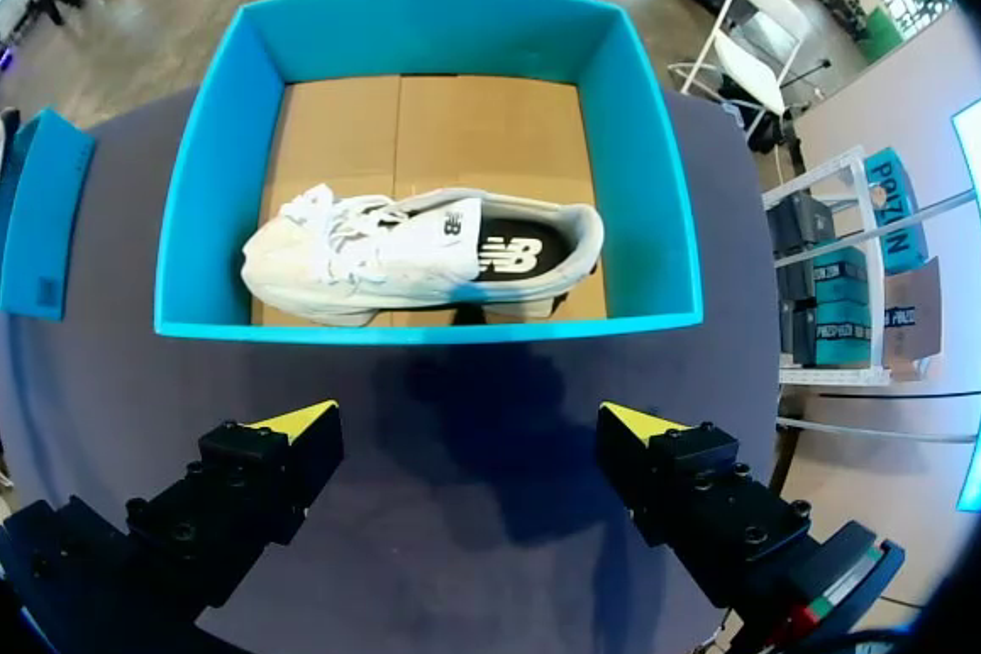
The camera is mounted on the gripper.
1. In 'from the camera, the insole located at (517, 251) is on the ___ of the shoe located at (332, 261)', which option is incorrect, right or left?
left
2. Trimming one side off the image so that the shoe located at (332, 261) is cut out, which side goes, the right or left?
left
